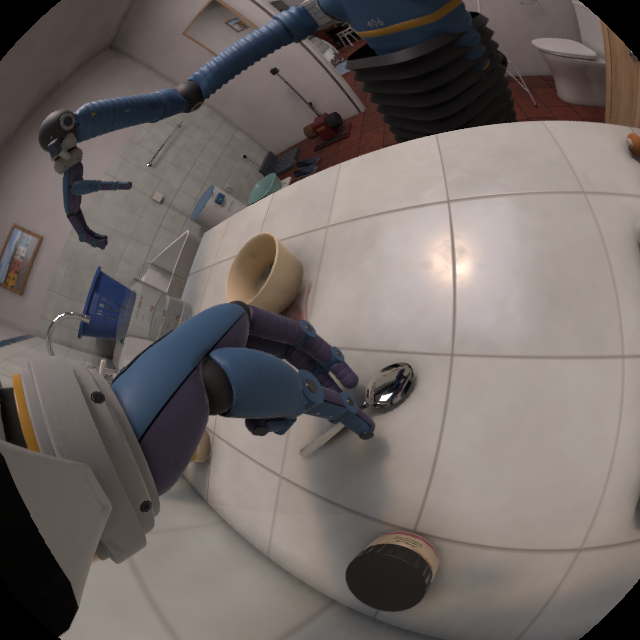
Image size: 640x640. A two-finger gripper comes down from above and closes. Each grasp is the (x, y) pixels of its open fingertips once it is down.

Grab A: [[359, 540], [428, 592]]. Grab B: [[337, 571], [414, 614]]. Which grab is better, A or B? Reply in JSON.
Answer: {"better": "A", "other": "slips"}

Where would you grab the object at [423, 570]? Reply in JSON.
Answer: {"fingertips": [[356, 541], [443, 584]]}

